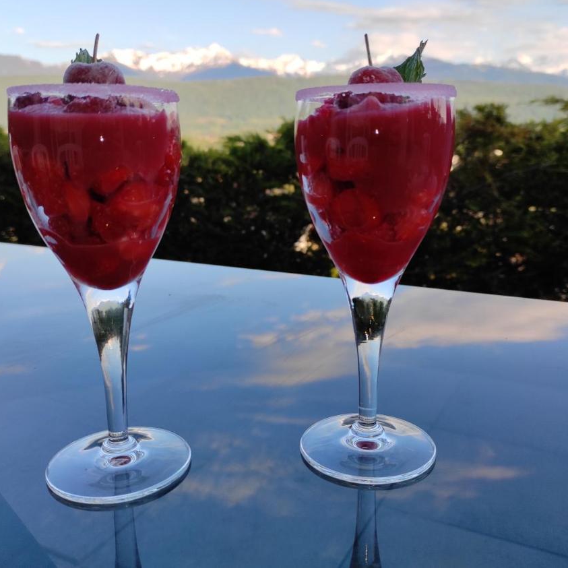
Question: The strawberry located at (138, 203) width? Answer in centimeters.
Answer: Approximately 2.4 cm

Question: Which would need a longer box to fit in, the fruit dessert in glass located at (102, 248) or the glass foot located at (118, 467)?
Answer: The fruit dessert in glass

